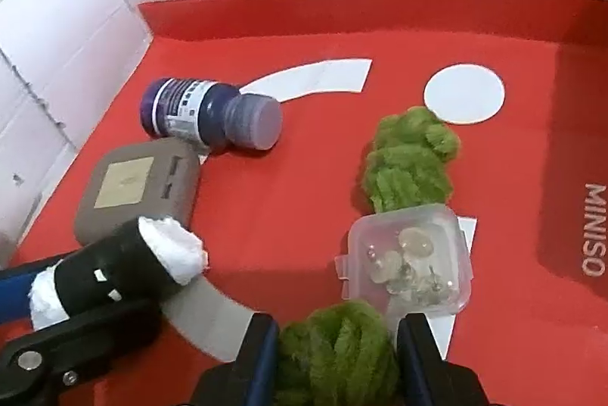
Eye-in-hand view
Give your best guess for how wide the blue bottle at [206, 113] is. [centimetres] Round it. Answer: 3cm
